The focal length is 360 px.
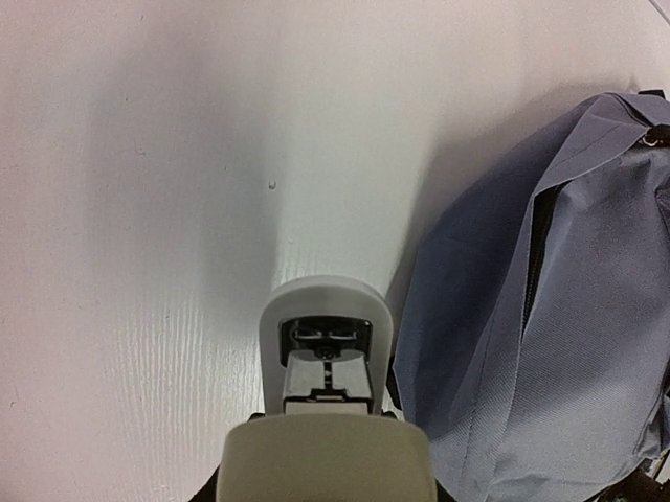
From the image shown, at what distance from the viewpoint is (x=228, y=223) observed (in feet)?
0.588

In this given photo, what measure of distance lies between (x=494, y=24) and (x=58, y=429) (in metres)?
0.410

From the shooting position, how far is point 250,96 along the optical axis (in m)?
0.174

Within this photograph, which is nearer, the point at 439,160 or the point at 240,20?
the point at 240,20

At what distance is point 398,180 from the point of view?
20.0 cm

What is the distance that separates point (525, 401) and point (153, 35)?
0.277 metres

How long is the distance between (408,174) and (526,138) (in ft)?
0.335

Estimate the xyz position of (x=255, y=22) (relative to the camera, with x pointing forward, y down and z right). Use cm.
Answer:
(16.9, -12.3, -3.9)

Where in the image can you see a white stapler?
[325, 356]

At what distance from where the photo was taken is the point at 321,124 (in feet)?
0.609

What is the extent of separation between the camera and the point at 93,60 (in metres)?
0.149

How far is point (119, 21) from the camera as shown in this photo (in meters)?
0.149

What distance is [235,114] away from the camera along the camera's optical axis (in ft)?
0.569

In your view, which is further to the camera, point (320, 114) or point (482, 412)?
point (320, 114)

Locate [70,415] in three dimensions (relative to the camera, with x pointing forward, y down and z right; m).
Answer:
(0.165, 0.107, -0.159)

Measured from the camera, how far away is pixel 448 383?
0.534 feet

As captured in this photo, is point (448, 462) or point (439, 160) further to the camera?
point (439, 160)

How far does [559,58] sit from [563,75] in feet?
0.053
